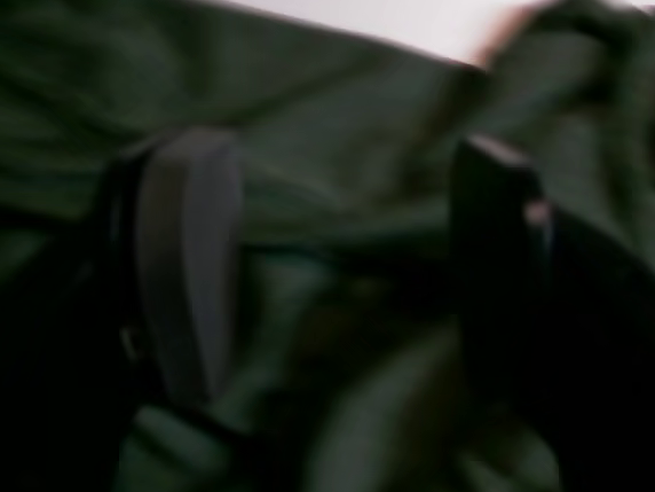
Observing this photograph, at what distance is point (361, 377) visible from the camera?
8.47 inches

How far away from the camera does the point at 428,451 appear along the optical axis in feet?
0.71

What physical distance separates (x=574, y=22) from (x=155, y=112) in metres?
0.17

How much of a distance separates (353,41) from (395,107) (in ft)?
0.11

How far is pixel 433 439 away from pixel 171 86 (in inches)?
6.40

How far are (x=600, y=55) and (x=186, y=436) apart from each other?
8.58 inches

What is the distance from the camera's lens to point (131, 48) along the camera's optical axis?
0.802 feet

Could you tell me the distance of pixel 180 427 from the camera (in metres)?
0.21

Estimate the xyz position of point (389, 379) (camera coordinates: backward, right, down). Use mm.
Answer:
(-214, 21, 45)

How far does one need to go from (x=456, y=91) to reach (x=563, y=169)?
52 millimetres

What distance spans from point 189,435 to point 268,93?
0.424 ft

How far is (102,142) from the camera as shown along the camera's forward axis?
9.21 inches

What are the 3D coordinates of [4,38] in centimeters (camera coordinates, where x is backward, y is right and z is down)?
(-24.2, -12.5, -8.1)

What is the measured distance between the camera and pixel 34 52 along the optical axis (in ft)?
0.79

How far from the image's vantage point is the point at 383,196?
0.776ft

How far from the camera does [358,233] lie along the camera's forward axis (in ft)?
0.75

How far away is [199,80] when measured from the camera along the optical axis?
24.5 centimetres

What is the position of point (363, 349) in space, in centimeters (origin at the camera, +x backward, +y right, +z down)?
(-22.2, 1.3, 3.6)
